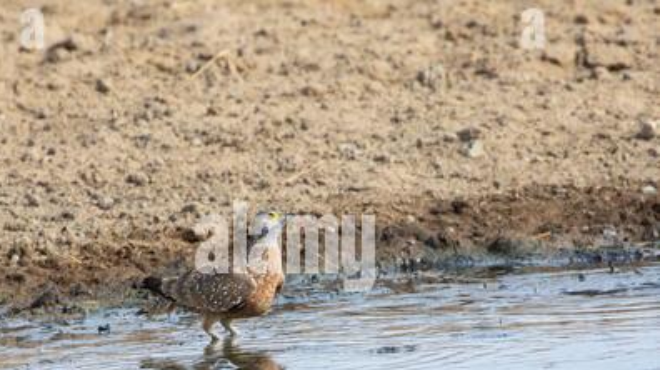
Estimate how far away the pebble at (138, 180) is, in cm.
1453.1
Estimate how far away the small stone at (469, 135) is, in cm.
1532.0
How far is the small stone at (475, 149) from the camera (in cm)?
1518.0
